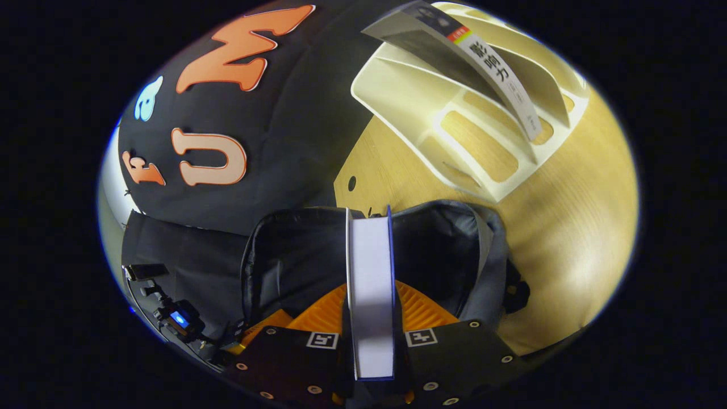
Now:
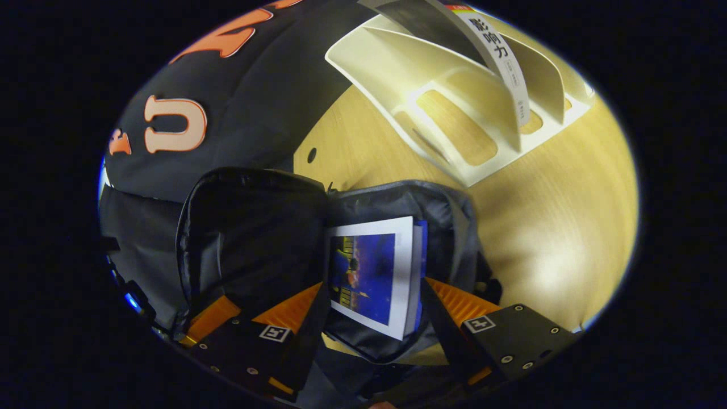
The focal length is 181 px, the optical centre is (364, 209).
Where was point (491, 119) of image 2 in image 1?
[508, 135]
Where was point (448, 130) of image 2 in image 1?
[473, 151]
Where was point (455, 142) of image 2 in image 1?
[481, 162]
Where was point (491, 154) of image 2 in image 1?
[513, 169]
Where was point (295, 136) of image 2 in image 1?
[333, 165]
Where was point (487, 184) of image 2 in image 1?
[513, 197]
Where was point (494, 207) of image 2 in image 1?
[521, 218]
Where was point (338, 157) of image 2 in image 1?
[377, 184]
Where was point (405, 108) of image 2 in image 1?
[432, 133]
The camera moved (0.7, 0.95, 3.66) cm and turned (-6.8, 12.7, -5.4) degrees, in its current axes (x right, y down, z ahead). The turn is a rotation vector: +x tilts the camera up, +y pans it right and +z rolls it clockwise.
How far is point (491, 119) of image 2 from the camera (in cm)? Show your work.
In image 1: (508, 135)
Lens distortion: too large to triangulate
Estimated depth ≈ 16.6 cm
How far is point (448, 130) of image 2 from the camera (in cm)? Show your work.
In image 1: (473, 151)
Lens distortion: too large to triangulate
Estimated depth ≈ 21.4 cm
